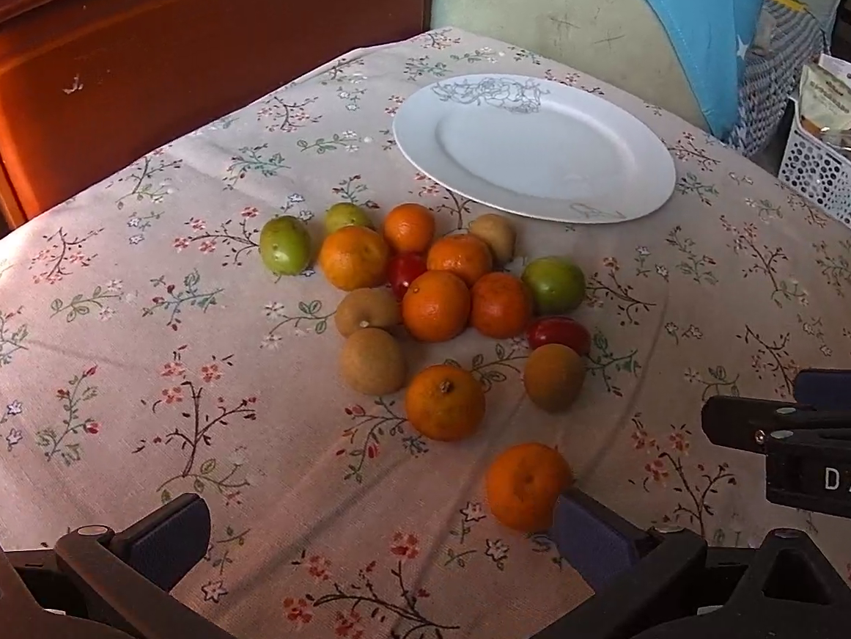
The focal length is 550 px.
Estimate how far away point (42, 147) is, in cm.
29.9
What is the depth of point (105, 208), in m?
0.319
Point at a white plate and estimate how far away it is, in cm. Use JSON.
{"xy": [536, 147], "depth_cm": 36.0}
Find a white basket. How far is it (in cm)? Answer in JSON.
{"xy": [822, 174], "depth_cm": 90.5}
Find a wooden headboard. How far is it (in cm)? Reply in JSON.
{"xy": [105, 45], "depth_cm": 28.7}
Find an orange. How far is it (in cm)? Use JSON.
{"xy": [528, 479], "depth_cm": 18.7}
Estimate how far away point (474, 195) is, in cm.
30.6
